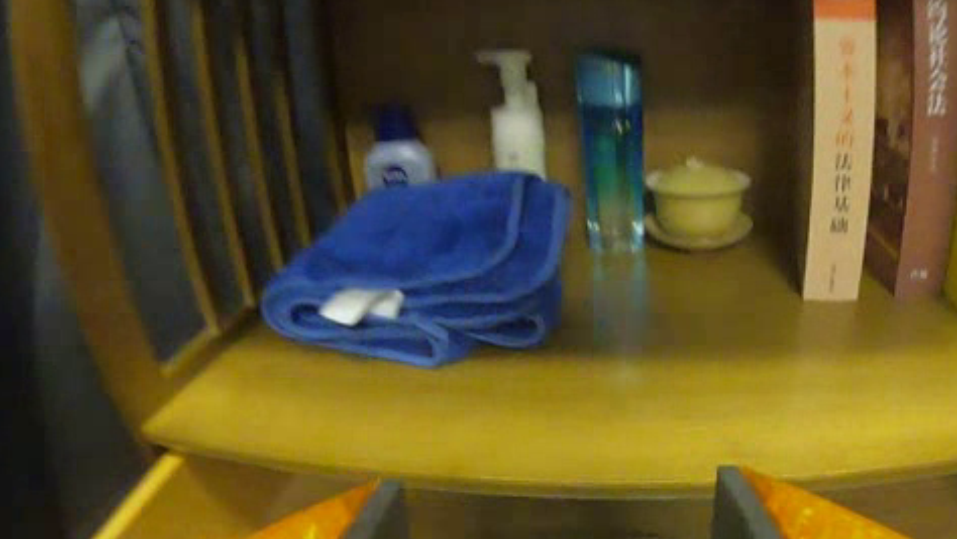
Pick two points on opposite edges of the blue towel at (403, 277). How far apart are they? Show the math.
Real span ≈ 21.8 cm
Edge pixels: (263, 298), (559, 254)
Apparent span = √((559 - 263)² + (298 - 254)²) = 299 px
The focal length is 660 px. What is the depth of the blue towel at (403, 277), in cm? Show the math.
Depth = focal length · real span / apparent span = 660 · 21.8 / 299 = 48.1 cm
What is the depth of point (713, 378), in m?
0.392
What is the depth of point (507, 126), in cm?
62.5
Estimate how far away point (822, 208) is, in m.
0.455
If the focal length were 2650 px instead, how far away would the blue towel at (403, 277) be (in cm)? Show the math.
Depth = focal length · real span / apparent span = 2650 · 21.8 / 299 = 193.2 cm
